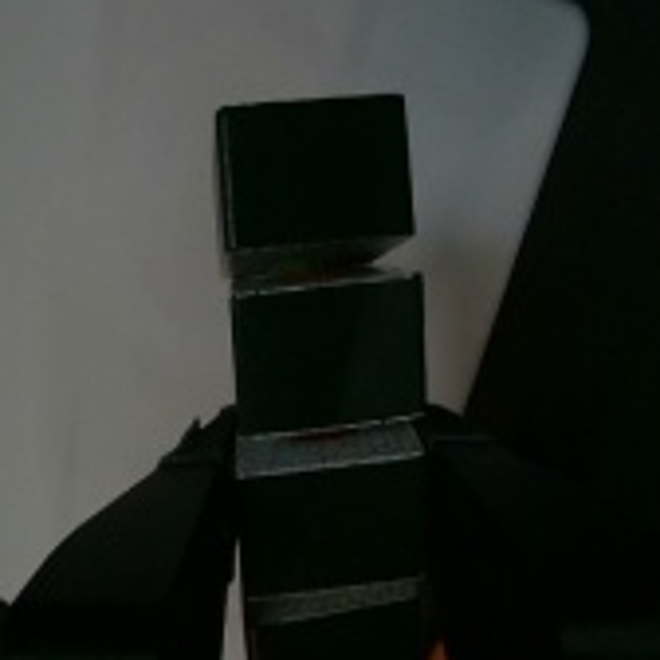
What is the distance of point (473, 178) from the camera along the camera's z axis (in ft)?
0.702

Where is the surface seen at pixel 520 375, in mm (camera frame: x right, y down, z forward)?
(68, 12, 226)

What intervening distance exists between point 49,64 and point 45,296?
0.247 feet

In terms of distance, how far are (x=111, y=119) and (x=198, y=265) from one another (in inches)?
2.16

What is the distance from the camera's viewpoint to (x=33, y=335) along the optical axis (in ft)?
0.900

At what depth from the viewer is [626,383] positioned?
0.714 ft

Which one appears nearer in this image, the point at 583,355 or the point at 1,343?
the point at 583,355

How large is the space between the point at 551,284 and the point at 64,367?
207 millimetres

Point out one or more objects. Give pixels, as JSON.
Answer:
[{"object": "sushi", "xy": [324, 308]}]

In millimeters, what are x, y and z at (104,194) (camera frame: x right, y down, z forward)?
(-93, -42, 249)

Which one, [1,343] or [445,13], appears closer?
[445,13]

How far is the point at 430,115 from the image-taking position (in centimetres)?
21.3

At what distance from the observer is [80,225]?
25.5 centimetres

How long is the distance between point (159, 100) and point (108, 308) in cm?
7.2

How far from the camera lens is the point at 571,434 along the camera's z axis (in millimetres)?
226

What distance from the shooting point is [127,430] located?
0.272 m

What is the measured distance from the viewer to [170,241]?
0.246 meters
